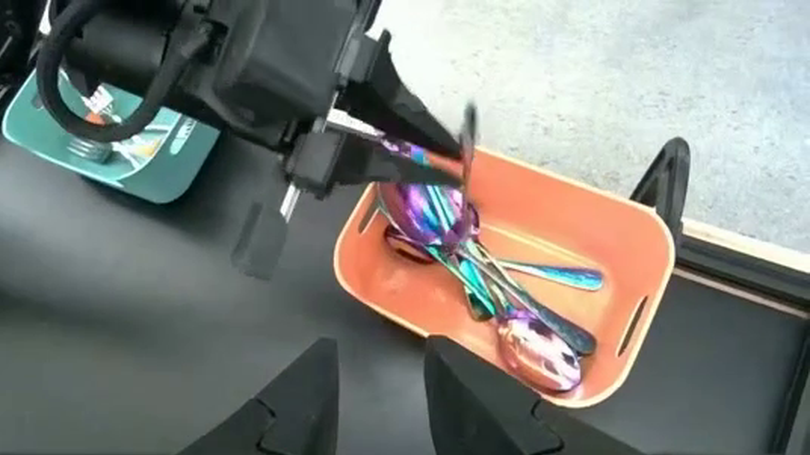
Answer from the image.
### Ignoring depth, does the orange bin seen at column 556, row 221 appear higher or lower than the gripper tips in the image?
higher

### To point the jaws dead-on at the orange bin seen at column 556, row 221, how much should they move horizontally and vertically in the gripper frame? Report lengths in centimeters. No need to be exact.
right 16 centimeters / down 4 centimeters

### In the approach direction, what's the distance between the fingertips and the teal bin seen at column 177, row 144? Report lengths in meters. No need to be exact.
0.37 meters

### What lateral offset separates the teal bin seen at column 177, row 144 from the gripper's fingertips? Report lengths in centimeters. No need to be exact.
left 16 centimeters

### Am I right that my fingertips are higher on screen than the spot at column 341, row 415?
yes

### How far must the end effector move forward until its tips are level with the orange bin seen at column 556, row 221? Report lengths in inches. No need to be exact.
11 inches

